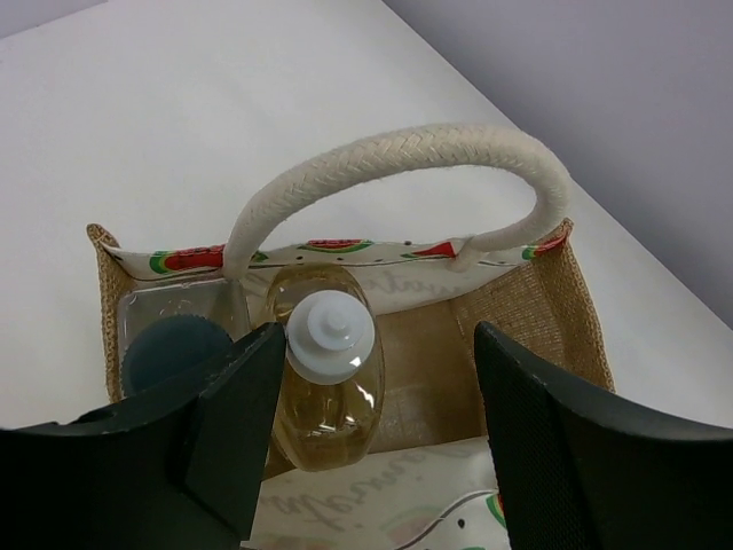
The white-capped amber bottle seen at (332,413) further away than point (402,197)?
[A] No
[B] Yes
A
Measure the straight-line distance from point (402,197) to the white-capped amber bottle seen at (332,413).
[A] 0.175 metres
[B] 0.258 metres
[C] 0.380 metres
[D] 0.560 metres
B
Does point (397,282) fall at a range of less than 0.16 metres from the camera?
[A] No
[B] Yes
A
